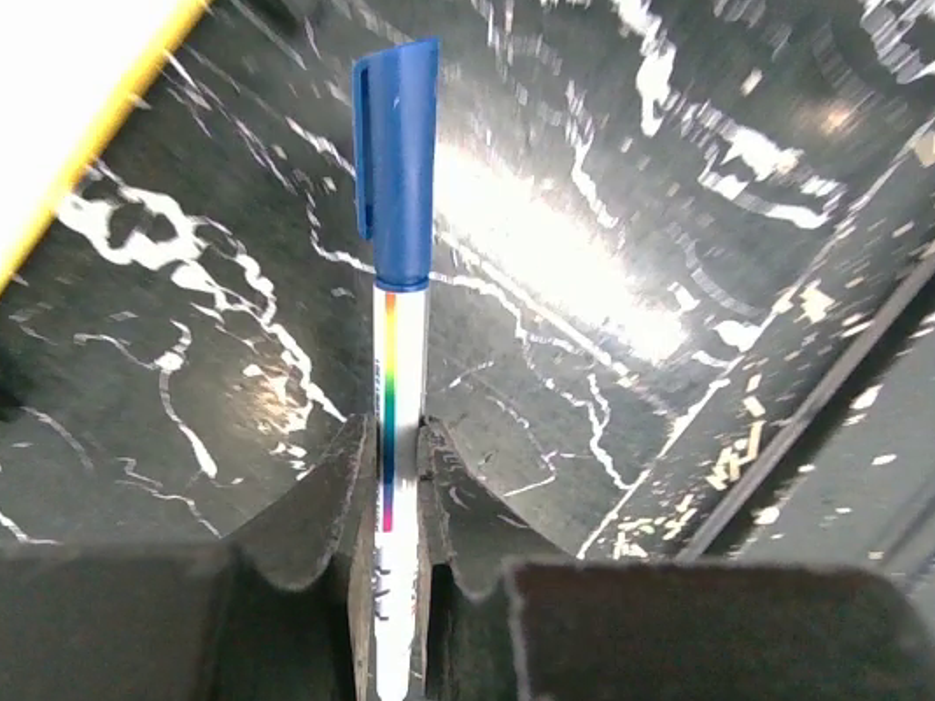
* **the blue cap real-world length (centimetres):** 4.3
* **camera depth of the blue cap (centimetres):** 11.5
